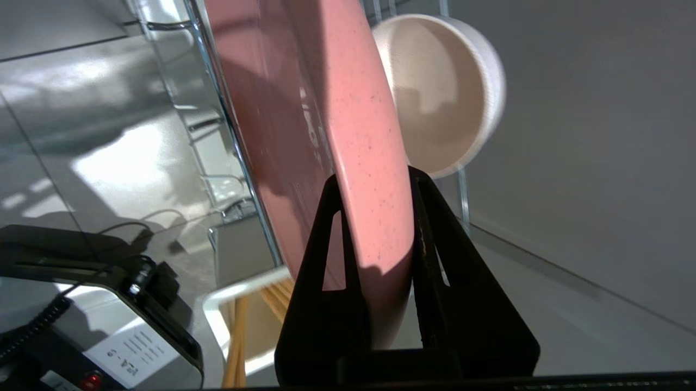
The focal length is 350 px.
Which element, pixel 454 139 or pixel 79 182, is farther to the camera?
pixel 79 182

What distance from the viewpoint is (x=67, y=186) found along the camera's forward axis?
68.7 cm

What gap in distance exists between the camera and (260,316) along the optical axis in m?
0.31

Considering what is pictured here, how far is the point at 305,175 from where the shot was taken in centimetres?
18.5

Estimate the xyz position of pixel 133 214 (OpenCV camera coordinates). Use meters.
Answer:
(-0.435, 0.030, 0.725)

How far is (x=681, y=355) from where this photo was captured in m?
0.29

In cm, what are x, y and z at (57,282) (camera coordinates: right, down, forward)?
(-42.7, 12.3, 52.3)

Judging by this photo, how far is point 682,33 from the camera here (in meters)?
0.23

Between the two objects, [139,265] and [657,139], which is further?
[139,265]

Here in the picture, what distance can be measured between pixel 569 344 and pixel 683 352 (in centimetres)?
11.6

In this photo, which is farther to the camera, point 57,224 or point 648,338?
point 57,224

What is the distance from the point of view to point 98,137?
66.1 cm

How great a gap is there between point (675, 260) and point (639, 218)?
0.129 feet

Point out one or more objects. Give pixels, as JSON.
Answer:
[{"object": "pink plate", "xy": [326, 119]}, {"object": "floor", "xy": [125, 163]}]

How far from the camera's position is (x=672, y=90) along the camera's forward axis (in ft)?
0.80

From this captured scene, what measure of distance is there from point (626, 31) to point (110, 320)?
71.8cm

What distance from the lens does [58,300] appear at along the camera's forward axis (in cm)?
52.4

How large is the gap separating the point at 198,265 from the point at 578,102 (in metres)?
0.75
